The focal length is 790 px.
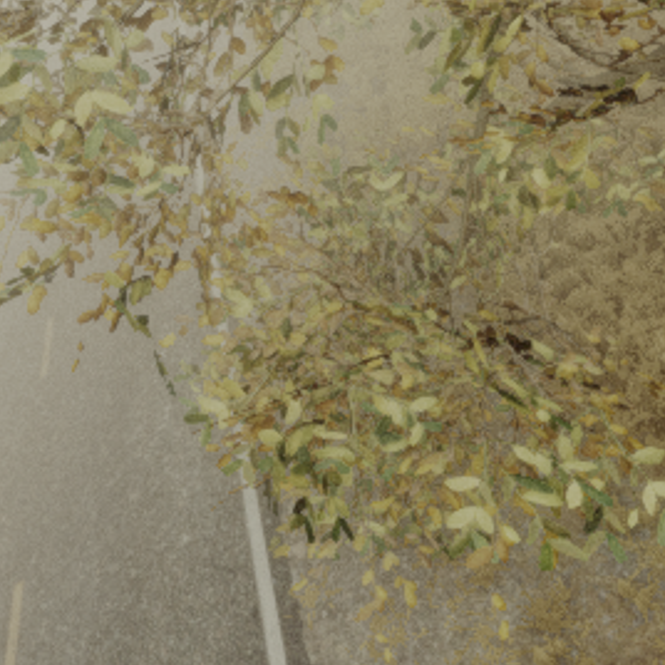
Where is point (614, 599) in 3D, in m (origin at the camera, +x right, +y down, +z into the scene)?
(2.15, 2.07, 6.48)

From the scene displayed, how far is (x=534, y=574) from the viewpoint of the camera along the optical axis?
693 cm

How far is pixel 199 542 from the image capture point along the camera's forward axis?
29.5 feet

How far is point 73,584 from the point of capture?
380 inches

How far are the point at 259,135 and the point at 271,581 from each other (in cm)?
924

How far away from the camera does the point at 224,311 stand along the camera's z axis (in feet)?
14.9

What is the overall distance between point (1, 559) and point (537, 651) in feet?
25.3

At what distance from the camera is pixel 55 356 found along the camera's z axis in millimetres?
13519

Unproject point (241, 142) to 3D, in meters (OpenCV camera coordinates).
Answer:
(-1.82, -3.68, 15.13)

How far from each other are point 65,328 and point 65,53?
12248mm

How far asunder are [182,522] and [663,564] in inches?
206

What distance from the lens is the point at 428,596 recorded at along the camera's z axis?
7228 mm

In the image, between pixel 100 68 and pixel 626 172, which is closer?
pixel 100 68

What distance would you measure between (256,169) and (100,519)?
6.87 m

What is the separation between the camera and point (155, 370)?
11.6 metres

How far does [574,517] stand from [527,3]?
476 cm

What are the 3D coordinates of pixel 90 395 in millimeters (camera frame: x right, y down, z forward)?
(-3825, 975, 12090)

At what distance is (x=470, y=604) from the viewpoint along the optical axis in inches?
278

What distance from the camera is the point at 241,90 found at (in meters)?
4.75
